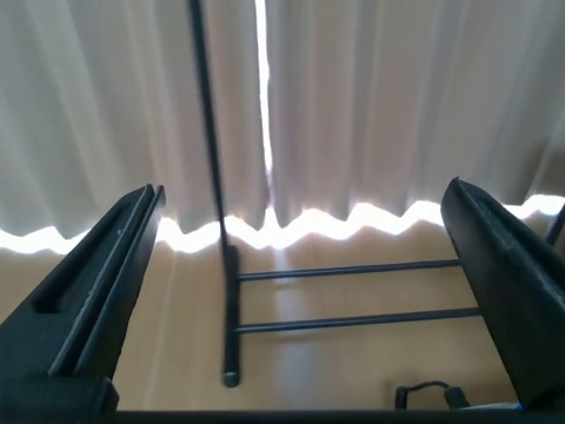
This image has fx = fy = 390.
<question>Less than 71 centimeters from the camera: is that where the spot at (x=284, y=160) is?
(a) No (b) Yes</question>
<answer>(a) No</answer>
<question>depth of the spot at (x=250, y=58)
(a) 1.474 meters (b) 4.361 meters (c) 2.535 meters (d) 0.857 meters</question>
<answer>(d) 0.857 meters</answer>
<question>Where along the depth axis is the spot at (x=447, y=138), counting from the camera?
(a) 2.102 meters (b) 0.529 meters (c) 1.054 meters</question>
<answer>(c) 1.054 meters</answer>
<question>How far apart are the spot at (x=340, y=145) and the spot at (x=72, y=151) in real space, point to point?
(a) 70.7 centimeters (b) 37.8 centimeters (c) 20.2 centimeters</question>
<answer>(a) 70.7 centimeters</answer>
